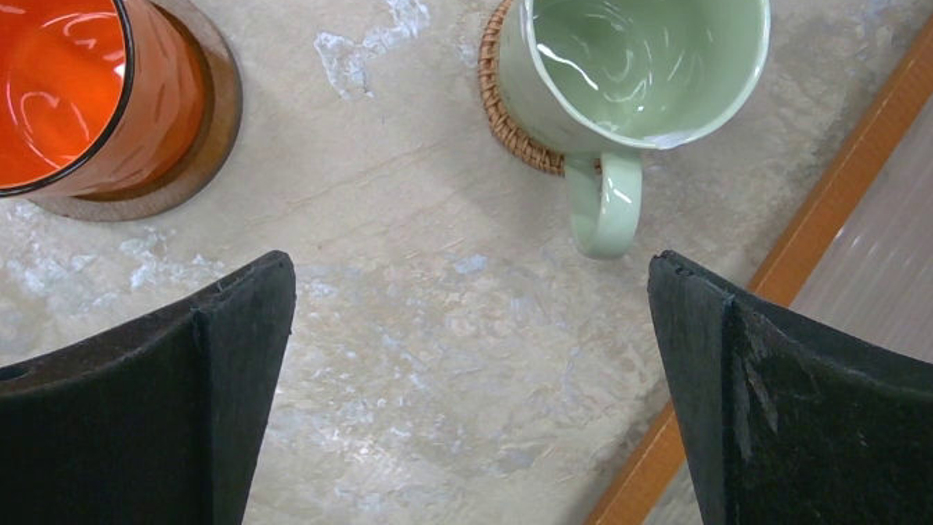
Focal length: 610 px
Where does the smooth dark wooden coaster @ (140, 202) sit, left or right, with respect to the gripper? Answer in JSON. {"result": "left"}
The smooth dark wooden coaster @ (140, 202) is how far from the camera in inches? Answer in JSON. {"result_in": 10.3}
What's the straight-line gap from fingertip to the pale green cup @ (636, 24) in inches? Answer in JSON. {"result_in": 6.9}
How far across, left or right, is the orange cup @ (43, 93) from the jaws in inches? Answer in JSON. Positive means right. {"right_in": -7.1}
How far to go forward till I'm level with the orange cup @ (43, 93) in inches? Answer in JSON. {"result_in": 4.4}
